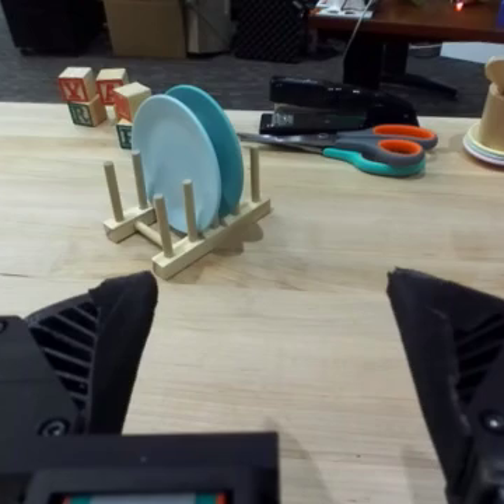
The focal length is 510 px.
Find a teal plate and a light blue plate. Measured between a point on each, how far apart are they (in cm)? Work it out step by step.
Teal plate: at (219, 146), depth ~ 39.0 cm
Light blue plate: at (168, 157), depth ~ 42.3 cm
Difference in the image plane ~ 4.5 cm
Depth difference = 42.3 - 39.0 = 3.3 cm
Distance = sqrt(difference in the image plane**2 + depth difference**2) = sqrt(4.5**2 + 3.3**2) = 5.6 cm
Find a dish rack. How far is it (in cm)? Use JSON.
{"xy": [186, 226], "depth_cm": 41.1}
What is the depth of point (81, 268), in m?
0.420
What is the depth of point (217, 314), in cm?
38.1
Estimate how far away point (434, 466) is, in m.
0.291
